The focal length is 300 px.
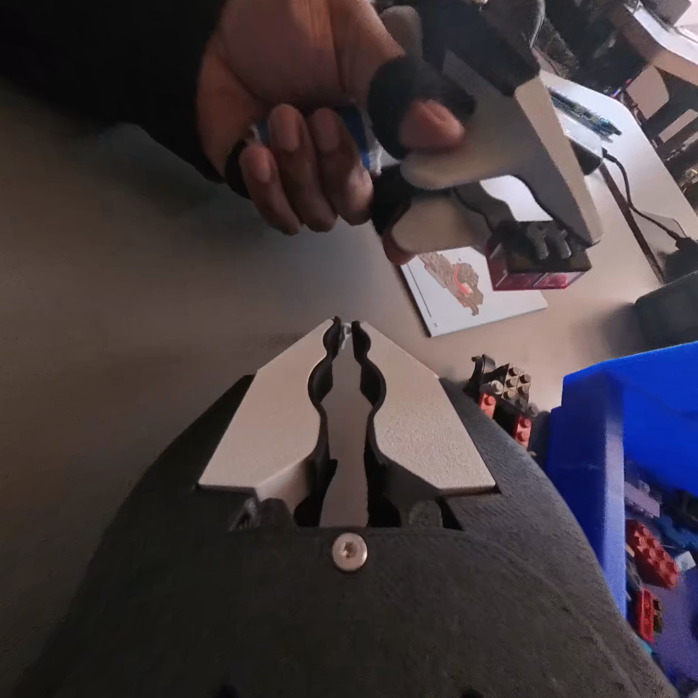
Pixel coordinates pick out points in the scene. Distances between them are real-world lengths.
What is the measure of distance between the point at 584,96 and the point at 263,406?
69.3 centimetres

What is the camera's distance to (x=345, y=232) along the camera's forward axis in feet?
0.707

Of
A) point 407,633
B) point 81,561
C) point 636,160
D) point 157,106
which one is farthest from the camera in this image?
point 636,160

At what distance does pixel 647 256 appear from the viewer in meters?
0.340

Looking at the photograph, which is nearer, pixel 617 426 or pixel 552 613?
pixel 552 613

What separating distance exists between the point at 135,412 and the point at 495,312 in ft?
0.783

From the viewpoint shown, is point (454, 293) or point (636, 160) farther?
point (636, 160)

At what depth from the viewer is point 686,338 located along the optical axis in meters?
0.246

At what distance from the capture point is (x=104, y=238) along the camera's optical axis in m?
0.163

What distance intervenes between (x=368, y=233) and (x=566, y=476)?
0.636ft

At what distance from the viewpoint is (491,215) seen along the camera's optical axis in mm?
149

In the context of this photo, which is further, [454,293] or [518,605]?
[454,293]

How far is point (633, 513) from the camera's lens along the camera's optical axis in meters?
0.194

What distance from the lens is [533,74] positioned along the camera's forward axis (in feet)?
0.358

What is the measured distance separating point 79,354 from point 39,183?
10.6 cm

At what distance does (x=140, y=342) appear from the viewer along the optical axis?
0.489ft

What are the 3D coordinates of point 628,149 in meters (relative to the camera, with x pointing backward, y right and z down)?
(-0.437, 0.418, -0.299)

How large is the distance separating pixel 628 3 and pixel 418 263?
1.234 m

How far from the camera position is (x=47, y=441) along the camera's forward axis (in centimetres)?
12.4

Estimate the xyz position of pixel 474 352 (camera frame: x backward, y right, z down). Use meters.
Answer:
(-0.209, 0.089, 0.002)

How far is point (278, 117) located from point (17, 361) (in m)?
0.156

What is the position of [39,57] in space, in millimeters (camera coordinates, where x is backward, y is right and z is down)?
(-153, -160, -151)

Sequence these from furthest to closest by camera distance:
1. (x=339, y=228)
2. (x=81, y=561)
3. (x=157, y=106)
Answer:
(x=339, y=228) > (x=157, y=106) > (x=81, y=561)
